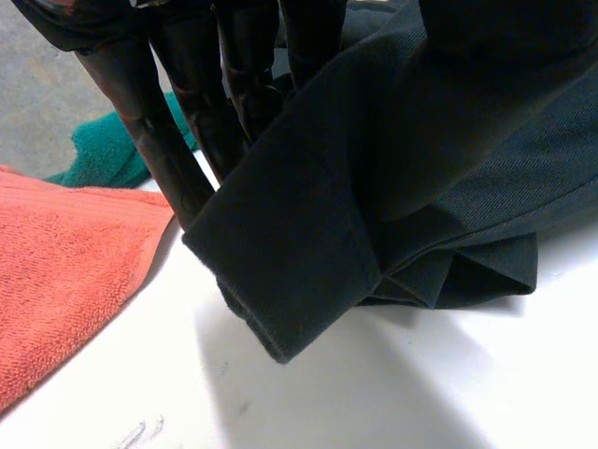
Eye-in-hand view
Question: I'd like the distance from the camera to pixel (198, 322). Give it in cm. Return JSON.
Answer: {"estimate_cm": 19.3}

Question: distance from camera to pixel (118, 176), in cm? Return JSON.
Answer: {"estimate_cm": 37.4}

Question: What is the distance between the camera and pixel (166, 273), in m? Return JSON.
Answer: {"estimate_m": 0.241}

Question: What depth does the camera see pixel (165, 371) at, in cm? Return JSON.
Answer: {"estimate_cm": 17.3}

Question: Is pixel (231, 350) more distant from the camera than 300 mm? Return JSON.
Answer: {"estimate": false}

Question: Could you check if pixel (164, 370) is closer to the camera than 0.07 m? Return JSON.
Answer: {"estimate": false}

